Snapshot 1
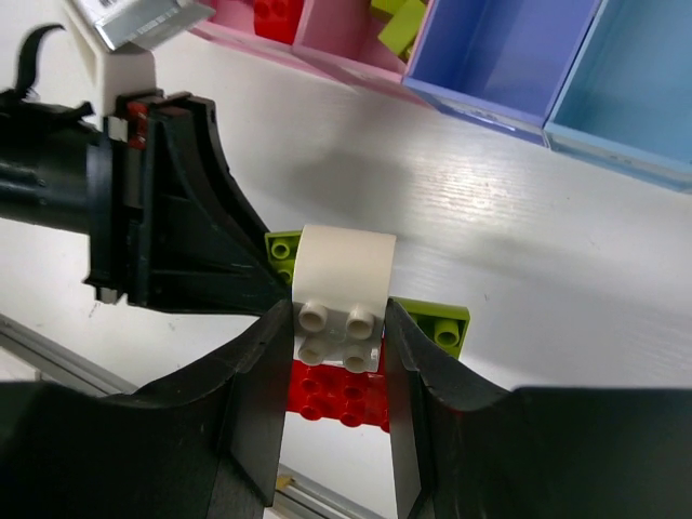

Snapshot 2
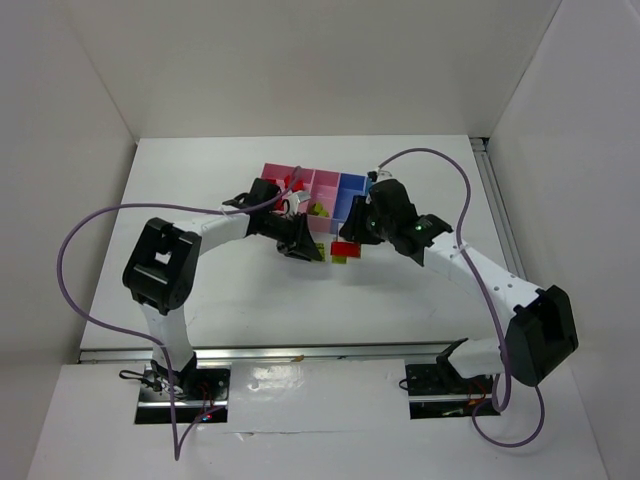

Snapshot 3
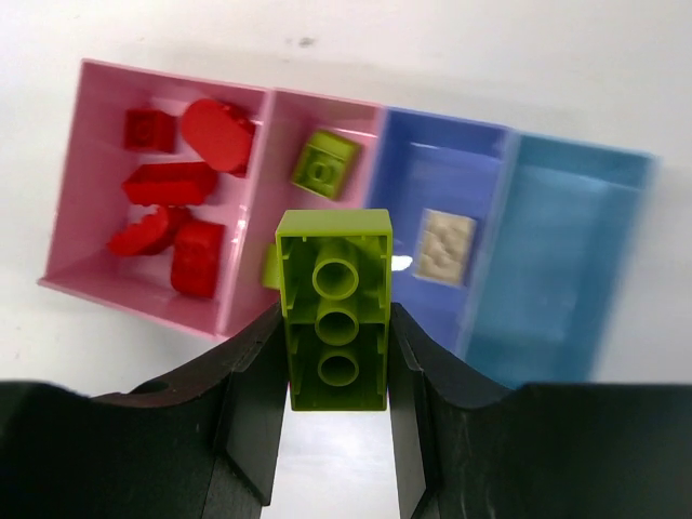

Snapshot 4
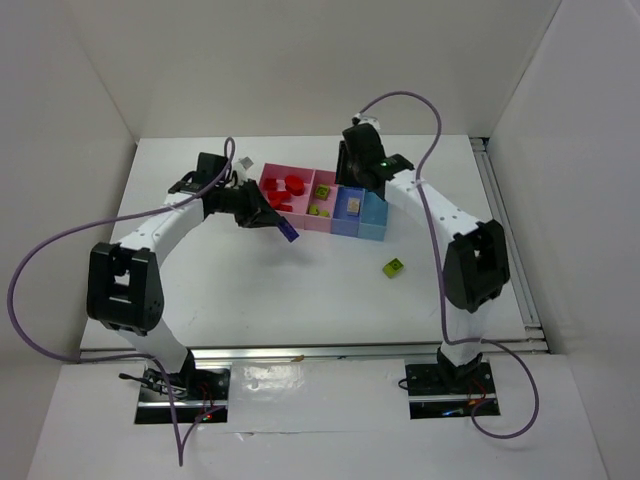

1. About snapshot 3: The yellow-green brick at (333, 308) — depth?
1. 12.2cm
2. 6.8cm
1. 12.2cm
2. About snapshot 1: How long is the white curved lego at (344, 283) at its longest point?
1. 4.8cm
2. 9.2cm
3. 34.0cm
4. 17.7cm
1. 4.8cm
